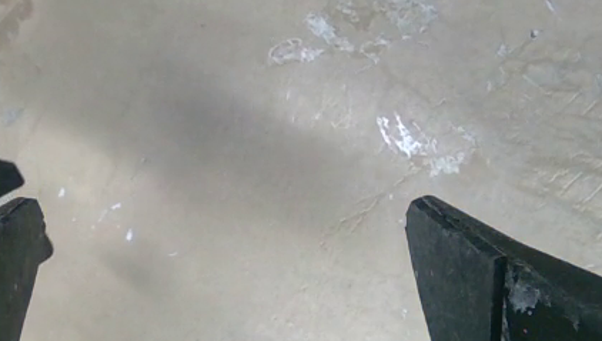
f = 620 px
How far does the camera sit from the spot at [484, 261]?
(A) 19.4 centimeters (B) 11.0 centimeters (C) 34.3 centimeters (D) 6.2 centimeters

B

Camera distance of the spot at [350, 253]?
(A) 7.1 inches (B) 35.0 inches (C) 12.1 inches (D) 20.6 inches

C

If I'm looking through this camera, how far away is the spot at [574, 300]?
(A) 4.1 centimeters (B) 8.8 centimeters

B

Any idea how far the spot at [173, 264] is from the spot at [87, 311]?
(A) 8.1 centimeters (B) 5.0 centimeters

A

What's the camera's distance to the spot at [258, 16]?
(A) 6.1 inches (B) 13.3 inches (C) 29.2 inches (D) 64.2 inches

B

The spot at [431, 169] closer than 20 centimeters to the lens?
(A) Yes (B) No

B

